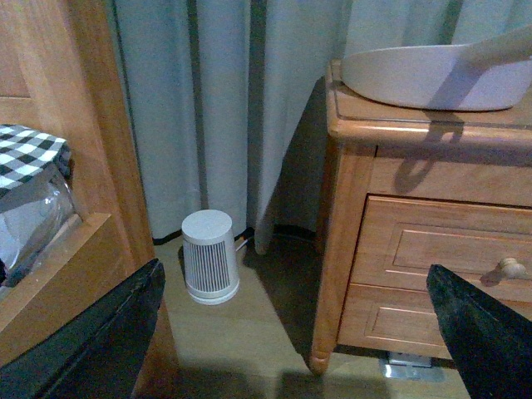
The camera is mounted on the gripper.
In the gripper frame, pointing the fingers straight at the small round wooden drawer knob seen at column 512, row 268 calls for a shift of 29.4 centimetres to the right and 20.4 centimetres down.
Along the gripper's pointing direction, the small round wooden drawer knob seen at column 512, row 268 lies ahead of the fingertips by 23.0 centimetres.
